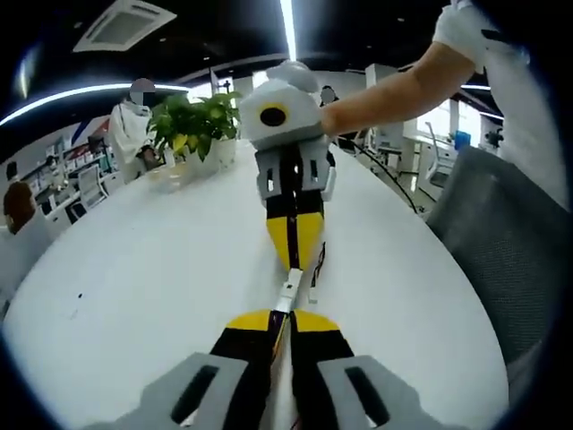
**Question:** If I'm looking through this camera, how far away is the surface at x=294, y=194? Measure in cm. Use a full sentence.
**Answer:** The camera sees the surface at x=294, y=194 at a depth of 18.6 cm.

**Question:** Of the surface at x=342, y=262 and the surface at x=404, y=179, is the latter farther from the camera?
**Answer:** Yes

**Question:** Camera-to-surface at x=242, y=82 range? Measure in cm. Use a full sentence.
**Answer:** The surface at x=242, y=82 has a depth from the camera of 434.9 cm.

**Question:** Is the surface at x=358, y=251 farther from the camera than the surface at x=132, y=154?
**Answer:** No

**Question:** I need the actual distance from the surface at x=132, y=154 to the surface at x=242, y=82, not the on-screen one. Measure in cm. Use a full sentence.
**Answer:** The segment joining the surface at x=132, y=154 and the surface at x=242, y=82 has a length of 504.6 cm.

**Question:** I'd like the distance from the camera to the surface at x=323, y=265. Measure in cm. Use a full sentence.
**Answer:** The surface at x=323, y=265 lies at roughly 21.8 cm from the camera.

